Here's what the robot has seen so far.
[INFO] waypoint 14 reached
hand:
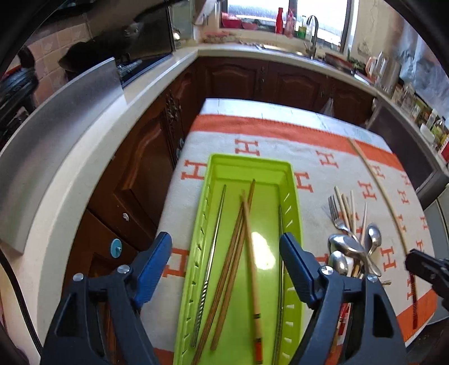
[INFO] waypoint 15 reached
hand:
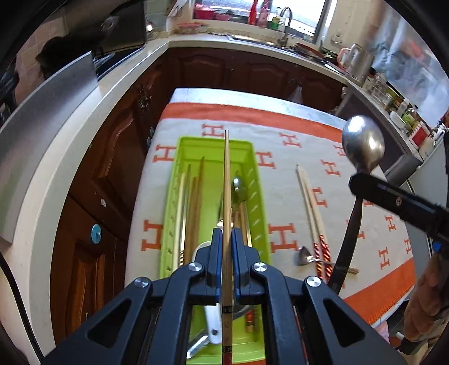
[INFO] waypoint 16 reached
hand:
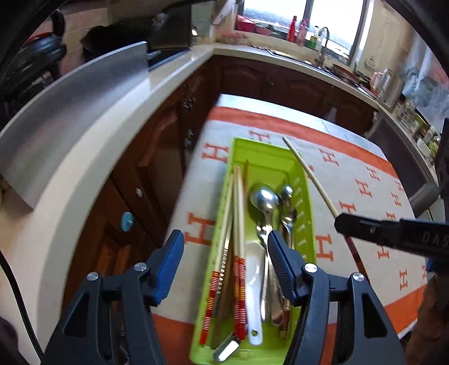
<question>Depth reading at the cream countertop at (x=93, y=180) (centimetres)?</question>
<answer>15.0 cm</answer>
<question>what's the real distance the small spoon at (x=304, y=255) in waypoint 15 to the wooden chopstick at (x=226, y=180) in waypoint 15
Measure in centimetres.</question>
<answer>16.3 cm</answer>
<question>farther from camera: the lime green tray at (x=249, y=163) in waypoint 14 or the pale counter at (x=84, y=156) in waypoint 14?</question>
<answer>The lime green tray</answer>
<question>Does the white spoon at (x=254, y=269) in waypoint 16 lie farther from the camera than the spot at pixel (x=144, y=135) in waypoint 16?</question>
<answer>No</answer>
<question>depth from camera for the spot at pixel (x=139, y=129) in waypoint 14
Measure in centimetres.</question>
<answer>32.2 cm</answer>
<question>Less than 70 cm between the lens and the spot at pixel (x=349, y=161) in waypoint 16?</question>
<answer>Yes</answer>
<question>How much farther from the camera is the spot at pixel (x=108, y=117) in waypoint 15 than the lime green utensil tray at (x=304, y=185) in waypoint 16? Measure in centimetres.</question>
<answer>4.5 cm</answer>
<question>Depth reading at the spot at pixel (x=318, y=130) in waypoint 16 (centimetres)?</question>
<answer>42.6 cm</answer>
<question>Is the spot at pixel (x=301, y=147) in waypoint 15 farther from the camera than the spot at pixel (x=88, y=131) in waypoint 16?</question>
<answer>Yes</answer>
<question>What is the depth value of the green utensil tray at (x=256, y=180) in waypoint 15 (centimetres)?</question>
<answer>23.2 cm</answer>
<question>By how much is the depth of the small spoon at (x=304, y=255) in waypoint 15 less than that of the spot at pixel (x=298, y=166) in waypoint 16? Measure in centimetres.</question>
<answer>4.5 cm</answer>
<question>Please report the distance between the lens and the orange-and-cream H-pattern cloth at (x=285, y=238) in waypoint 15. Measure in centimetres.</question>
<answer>23.5 cm</answer>
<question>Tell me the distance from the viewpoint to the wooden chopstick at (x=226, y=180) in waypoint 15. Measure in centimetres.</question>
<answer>15.4 cm</answer>
